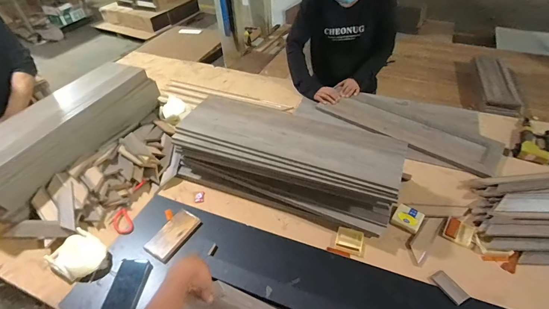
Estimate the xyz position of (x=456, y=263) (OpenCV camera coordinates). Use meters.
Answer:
(0.468, 0.279, 0.760)

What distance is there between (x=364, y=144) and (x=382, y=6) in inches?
28.63

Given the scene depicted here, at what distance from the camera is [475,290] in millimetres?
715

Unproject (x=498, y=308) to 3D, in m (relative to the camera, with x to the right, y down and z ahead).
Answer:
(0.518, 0.356, 0.684)

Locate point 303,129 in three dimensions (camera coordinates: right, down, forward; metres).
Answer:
(0.088, -0.075, 0.890)

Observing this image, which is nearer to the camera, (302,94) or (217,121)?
(217,121)

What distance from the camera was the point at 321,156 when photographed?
0.821m

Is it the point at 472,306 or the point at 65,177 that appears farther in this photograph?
the point at 65,177

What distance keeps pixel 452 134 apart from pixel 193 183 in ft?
3.182

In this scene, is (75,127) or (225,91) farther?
(225,91)

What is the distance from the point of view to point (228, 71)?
153.1cm

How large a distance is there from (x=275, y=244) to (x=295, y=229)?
0.081m

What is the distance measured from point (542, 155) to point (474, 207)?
1.205 ft

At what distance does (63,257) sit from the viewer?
2.512 feet

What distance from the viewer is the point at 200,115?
955 millimetres

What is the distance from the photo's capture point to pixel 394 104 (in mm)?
1283

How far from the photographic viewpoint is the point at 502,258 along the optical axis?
76.1 cm

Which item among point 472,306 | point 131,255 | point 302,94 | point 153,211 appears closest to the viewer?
point 472,306

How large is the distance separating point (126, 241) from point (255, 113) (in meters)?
0.540

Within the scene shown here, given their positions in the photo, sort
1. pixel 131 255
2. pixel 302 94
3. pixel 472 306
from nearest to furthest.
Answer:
pixel 472 306
pixel 131 255
pixel 302 94

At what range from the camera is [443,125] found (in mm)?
1166

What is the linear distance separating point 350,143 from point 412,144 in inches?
14.25

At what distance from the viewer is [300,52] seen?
1.354m
